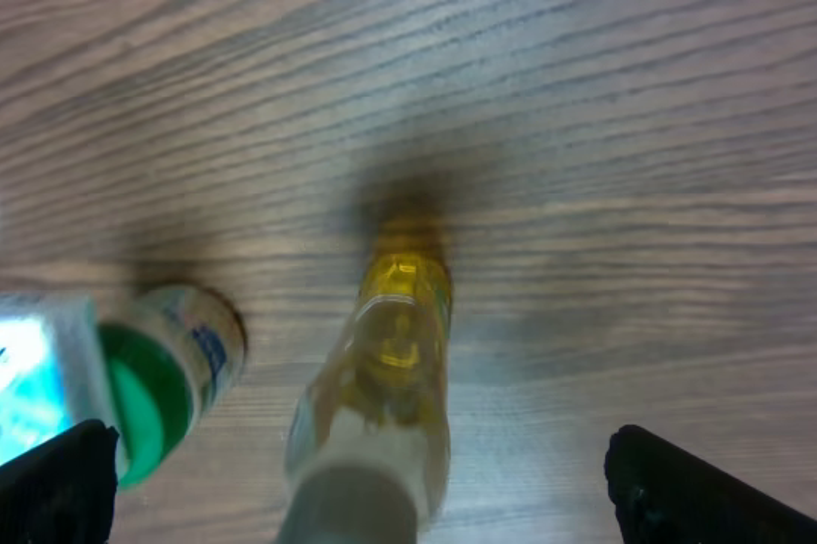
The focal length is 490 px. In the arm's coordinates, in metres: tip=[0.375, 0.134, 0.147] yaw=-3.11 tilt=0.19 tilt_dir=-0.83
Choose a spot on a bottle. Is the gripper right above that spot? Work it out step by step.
Bottle: at (366, 463)
Going straight down, the gripper lands at: (401, 312)
Gap right in the picture ≈ -0.002 m
Gap up in the picture ≈ -0.013 m
Picture right, in the arm's axes = (cos(yaw), sin(yaw)) = (cos(-3.11), sin(-3.11)) = (-1.000, -0.032)
Picture up, in the arm's axes = (-sin(yaw), cos(yaw)) = (0.032, -1.000)
Move = gap right × picture right + gap up × picture up = -0.002 × (-1.000, -0.032) + (-0.013) × (0.032, -1.000) = (0.002, 0.013) m
Target = tip + move = (0.375, 0.134) + (0.002, 0.013) = (0.377, 0.147) m
Length of the move = √(0.002² + 0.013²) = 0.013 m
Lined up (within 0.02 m)? 0.013 < 0.02, so yes
